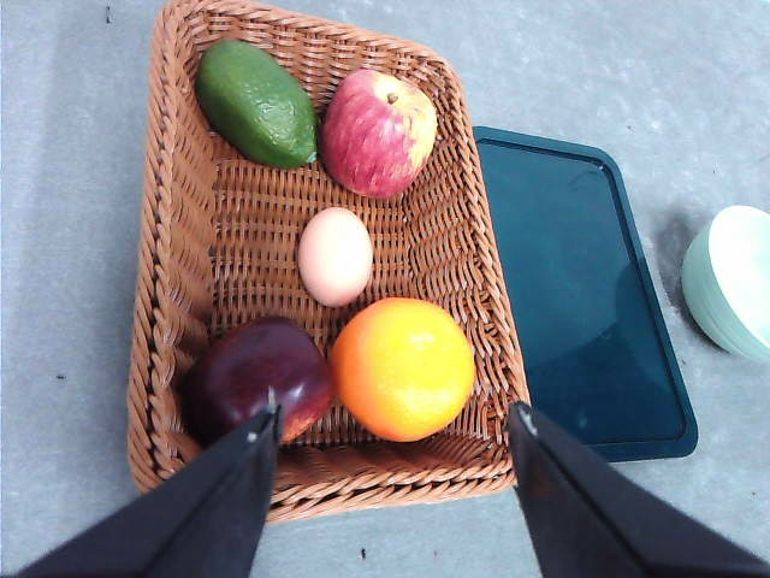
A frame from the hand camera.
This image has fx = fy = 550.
Input: For someone facing the lens head-on, which arm, left or right, could reach the wicker basket @ (182, 241) without crossing their body?
Output: Right
Input: To approach the red-yellow apple from the side away from the dark red fruit @ (255, 377), do I come in from the left or right, in the camera view?
Output: Right
Input: In a mirror-image copy of this photo, is the red-yellow apple to the left or right of the avocado?
Output: Left
Input: If I push the dark red fruit @ (255, 377) from its right side, will it move away from the centre or toward the centre of the photo?
Output: Away from the centre
